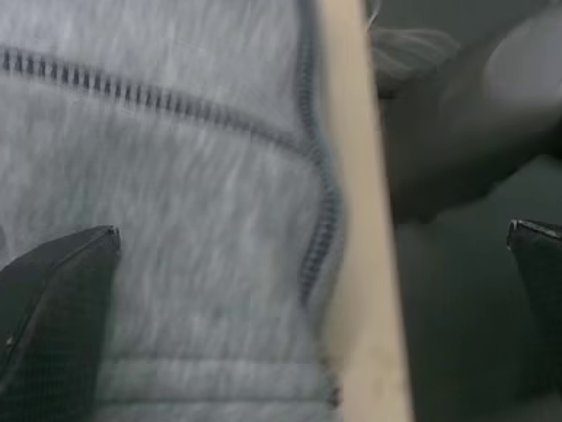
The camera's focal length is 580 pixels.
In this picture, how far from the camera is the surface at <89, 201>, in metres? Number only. 0.098
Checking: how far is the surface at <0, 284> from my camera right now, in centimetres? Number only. 7.3
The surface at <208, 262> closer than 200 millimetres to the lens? yes
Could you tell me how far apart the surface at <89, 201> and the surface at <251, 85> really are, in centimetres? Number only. 4.5
